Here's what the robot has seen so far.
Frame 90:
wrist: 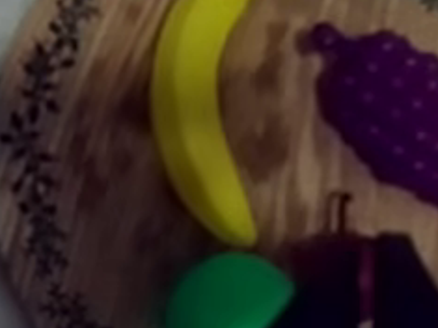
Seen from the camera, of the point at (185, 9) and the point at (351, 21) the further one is the point at (351, 21).
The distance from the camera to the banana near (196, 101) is 34 cm.
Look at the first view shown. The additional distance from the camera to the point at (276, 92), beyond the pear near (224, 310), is 8 cm.
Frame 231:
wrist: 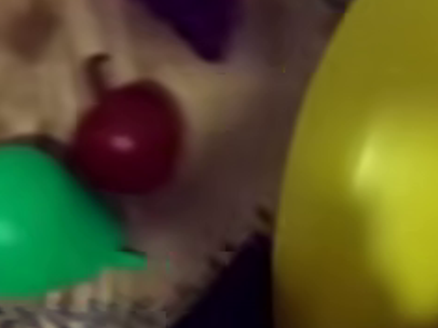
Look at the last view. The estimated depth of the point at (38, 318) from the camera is 33 cm.
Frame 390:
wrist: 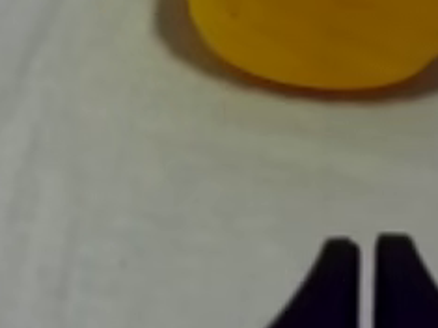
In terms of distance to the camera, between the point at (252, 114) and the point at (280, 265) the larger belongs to the point at (252, 114).
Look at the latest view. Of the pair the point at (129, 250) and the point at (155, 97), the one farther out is the point at (155, 97).
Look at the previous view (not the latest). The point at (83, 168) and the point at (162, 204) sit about 4 cm from each other.
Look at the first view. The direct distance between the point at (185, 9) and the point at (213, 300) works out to 14 cm.
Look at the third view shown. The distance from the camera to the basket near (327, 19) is 31 cm.
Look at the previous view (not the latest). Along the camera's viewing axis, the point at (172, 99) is 31 cm out.
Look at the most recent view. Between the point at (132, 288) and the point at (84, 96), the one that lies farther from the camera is the point at (84, 96).
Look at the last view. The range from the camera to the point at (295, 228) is 31 cm.
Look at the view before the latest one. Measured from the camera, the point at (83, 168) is 31 cm away.
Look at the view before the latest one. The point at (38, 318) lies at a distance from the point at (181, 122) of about 12 cm.
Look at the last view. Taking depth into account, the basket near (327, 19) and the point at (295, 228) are 9 cm apart.
